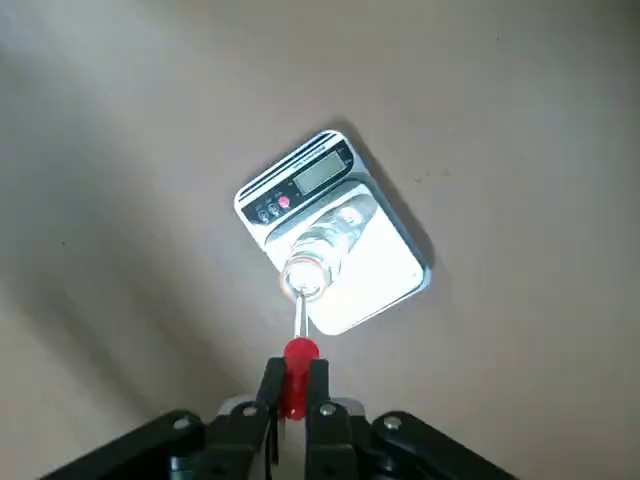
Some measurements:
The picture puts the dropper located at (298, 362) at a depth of 15.2 cm.
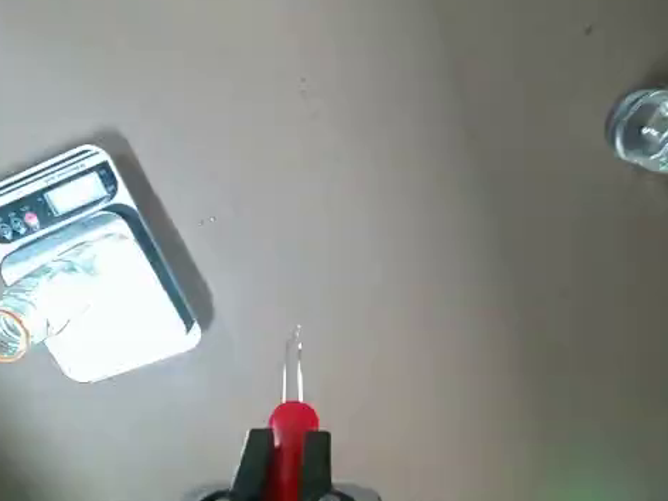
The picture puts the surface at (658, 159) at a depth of 38.5 cm.
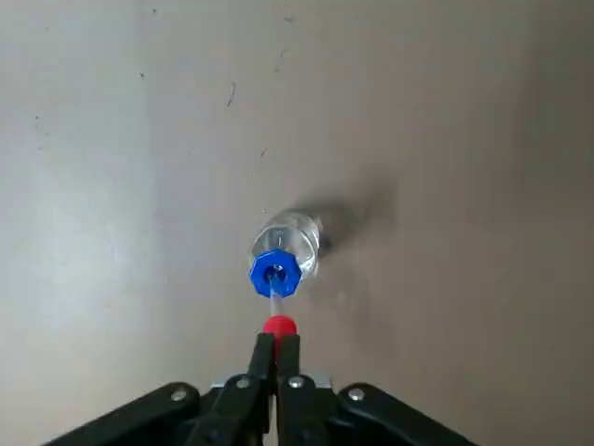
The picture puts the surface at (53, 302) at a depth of 39.4 cm.
